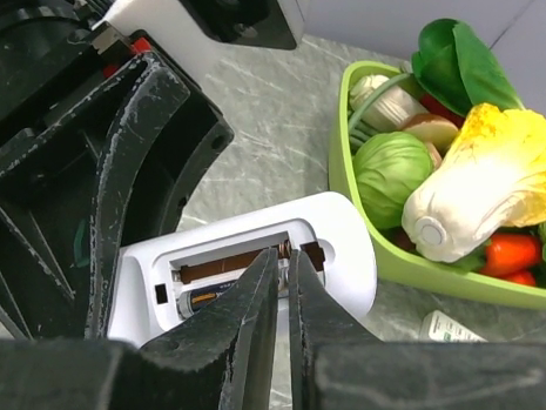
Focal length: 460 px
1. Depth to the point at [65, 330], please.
I'd estimate 16.3 centimetres.
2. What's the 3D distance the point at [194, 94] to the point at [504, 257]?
Close to 38.7 centimetres.
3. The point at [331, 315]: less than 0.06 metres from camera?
No
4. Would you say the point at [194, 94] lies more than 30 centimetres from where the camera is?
No
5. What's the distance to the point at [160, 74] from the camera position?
Depth: 15.6 centimetres.
